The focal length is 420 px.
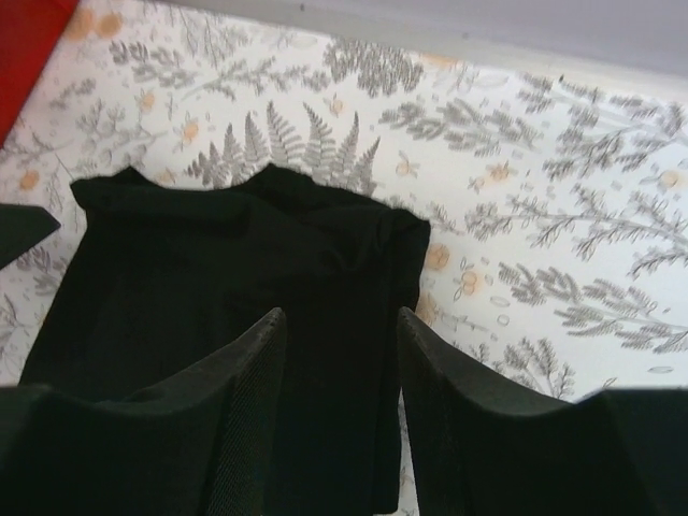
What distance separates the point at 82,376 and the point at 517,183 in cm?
31.4

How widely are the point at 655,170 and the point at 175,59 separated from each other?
374mm

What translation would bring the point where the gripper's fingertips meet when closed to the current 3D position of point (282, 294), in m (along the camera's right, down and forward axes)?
(-0.037, 0.000, 0.113)

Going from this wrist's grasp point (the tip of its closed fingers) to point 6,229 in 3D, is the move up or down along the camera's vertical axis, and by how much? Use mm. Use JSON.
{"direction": "up", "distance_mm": 33}

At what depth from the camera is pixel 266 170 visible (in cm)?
30.7

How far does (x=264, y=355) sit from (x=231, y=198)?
18.3 cm

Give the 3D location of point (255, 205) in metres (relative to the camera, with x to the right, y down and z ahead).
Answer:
(-0.057, -0.036, 0.269)

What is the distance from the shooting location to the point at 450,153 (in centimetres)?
28.6

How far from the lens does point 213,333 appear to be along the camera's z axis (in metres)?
0.267

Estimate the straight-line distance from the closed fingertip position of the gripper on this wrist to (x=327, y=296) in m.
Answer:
0.110

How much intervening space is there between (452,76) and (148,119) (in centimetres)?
25.1

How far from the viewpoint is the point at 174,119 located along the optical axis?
1.153 feet

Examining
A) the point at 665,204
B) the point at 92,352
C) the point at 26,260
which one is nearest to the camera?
the point at 665,204

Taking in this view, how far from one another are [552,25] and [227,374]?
12.05 inches

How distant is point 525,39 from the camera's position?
289 mm

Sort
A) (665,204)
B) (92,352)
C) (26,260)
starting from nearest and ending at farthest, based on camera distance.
(665,204), (92,352), (26,260)

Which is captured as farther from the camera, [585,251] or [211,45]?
[211,45]

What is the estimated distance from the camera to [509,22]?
0.945 feet

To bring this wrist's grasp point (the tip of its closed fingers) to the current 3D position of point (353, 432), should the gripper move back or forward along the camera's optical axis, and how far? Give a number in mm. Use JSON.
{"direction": "forward", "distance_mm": 97}

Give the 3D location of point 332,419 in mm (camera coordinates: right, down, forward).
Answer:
(-7, 93, 250)

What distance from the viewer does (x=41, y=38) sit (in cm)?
39.2

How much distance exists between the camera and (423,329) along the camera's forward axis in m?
0.123

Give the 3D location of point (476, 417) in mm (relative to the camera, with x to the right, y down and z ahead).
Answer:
(19, 22, 59)

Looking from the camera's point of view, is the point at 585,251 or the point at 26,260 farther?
the point at 26,260

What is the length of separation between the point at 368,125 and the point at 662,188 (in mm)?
190

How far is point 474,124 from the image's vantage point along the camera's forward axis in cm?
28.6

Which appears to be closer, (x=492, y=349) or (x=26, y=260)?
(x=492, y=349)
